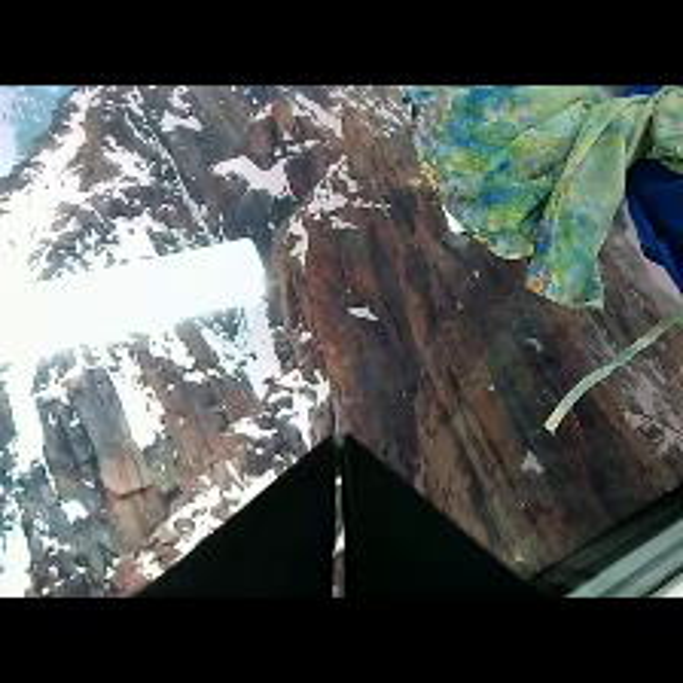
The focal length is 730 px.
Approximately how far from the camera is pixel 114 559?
47.0 centimetres

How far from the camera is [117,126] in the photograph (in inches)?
22.56

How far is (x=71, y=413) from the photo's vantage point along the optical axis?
48.9cm

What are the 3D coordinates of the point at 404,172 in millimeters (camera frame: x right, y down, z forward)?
(79, -168, 681)

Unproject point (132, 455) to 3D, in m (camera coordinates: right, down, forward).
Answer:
(-0.126, 0.069, 0.495)

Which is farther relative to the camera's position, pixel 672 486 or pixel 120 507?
pixel 672 486

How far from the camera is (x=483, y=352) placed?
65.1cm

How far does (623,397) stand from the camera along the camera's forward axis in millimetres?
706

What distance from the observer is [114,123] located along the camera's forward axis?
1.879ft

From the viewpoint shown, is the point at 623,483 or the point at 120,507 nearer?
the point at 120,507

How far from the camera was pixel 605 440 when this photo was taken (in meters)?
0.680

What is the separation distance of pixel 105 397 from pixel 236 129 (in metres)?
0.260

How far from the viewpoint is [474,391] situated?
63.3 centimetres

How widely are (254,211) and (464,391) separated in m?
0.234

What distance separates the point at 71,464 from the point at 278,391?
158mm

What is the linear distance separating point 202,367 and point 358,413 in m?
0.129

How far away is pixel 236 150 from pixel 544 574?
438mm

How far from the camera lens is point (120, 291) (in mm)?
529

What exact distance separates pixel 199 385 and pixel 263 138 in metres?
0.232

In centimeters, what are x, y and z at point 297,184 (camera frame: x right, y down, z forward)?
(-1.8, -14.4, 62.5)
